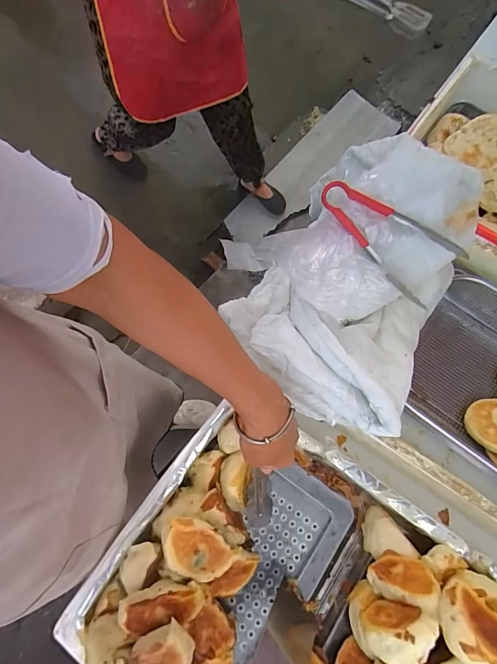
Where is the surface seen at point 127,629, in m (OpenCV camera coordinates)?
(-0.146, 0.359, 0.460)

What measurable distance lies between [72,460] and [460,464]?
618 mm

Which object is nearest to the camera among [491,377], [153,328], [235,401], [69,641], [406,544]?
[153,328]

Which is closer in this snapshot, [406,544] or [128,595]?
[128,595]

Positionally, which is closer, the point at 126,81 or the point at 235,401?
the point at 235,401

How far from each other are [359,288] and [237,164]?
1.127 meters

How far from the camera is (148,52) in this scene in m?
0.933

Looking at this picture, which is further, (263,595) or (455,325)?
(455,325)

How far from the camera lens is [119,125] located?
4.080 ft

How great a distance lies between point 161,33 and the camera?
861mm

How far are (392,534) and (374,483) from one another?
0.073 meters

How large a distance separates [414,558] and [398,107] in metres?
1.957

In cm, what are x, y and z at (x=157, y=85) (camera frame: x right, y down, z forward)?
(-23.9, -64.9, 102.3)

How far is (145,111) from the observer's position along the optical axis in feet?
3.660

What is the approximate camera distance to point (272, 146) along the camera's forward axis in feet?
5.617

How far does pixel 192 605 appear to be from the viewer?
18.80 inches

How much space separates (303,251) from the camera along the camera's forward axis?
549mm

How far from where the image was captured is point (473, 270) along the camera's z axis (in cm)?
67.5

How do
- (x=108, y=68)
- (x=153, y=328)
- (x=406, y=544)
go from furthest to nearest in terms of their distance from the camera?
(x=108, y=68), (x=406, y=544), (x=153, y=328)

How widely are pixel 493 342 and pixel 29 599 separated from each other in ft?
2.580

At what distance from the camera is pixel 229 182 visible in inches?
64.13

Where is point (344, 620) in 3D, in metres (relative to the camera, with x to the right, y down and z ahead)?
(0.141, 0.425, 0.559)

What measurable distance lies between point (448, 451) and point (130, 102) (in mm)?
1186
